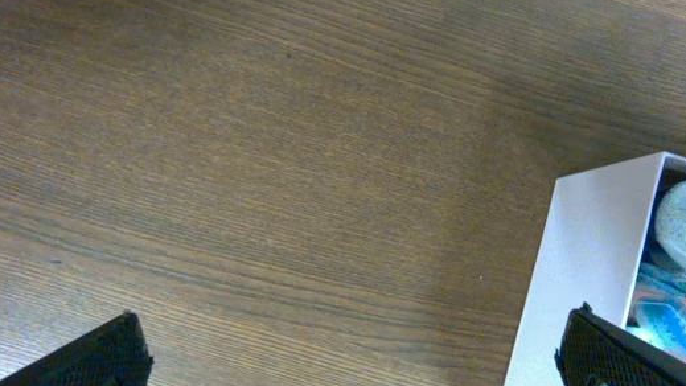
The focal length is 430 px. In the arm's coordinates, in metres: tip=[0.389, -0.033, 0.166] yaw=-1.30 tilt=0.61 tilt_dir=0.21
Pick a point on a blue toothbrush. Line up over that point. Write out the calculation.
Blue toothbrush: at (678, 333)
Going straight down, the gripper lands at: (342, 280)
Error right in the picture ≈ 0.179 m
Error up in the picture ≈ -0.023 m
Picture right, in the arm's axes = (cos(yaw), sin(yaw)) = (cos(-1.30), sin(-1.30)) = (0.267, -0.964)
Picture up, in the arm's axes = (-sin(yaw), cos(yaw)) = (0.964, 0.267)
Move = error right · picture right + error up · picture up = 0.179 · (0.267, -0.964) + (-0.023) · (0.964, 0.267) = (0.026, -0.179) m
Target = tip + move = (0.389, -0.033) + (0.026, -0.179) = (0.415, -0.212) m
Distance to move = √(0.026² + (-0.179)²) = 0.181 m
Lined up before moving (within 0.02 m)? 0.181 ≥ 0.02, so no
